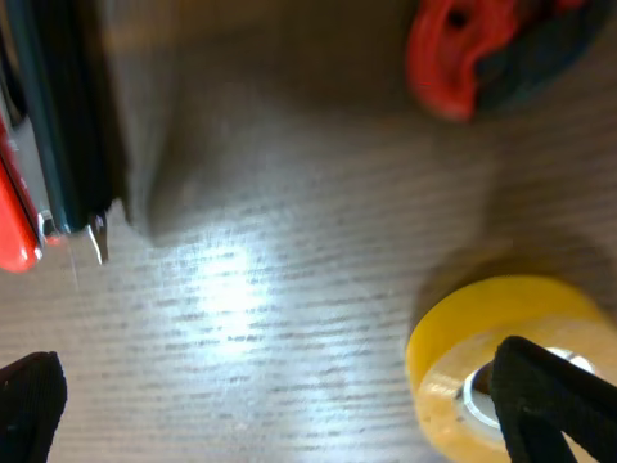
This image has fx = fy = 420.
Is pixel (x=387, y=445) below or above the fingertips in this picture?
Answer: below
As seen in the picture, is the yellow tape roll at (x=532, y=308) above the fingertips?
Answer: yes
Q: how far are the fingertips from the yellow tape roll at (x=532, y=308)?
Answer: 6.8 cm
